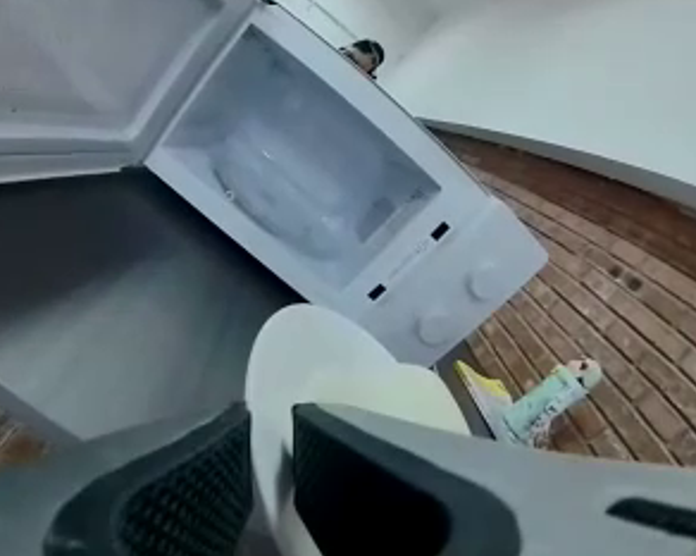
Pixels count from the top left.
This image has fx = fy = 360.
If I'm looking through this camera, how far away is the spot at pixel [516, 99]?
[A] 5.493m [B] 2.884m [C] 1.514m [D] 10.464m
[C] 1.514m
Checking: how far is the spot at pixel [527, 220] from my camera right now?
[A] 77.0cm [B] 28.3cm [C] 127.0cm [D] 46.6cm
[C] 127.0cm
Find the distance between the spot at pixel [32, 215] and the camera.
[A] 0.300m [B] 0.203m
[B] 0.203m
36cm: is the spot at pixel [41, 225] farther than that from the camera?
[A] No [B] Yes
[A] No
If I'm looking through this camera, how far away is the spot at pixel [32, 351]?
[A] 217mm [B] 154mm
[B] 154mm
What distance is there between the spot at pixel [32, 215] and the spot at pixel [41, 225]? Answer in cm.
1.1cm
